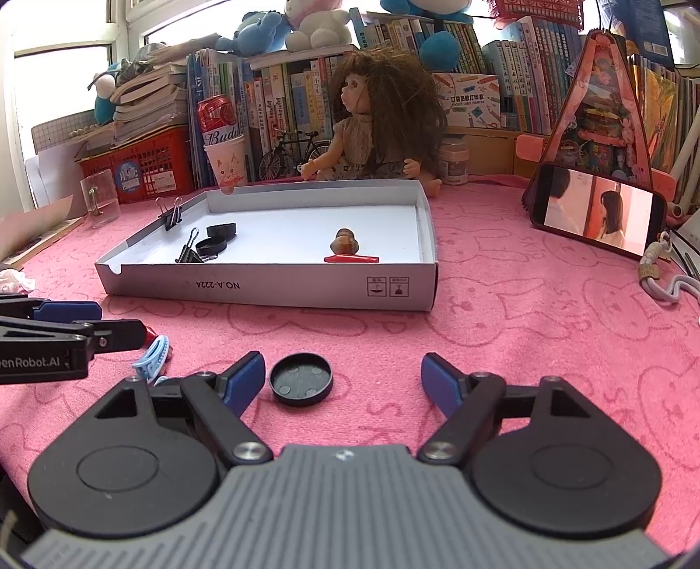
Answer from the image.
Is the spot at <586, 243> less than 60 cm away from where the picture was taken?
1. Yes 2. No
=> 1. Yes
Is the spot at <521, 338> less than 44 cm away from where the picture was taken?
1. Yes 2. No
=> 1. Yes
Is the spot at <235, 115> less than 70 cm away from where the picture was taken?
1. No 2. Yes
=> 2. Yes
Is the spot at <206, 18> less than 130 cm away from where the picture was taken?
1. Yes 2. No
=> 1. Yes
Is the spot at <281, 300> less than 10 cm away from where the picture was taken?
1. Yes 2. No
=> 2. No
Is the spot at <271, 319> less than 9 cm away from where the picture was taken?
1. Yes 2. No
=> 2. No
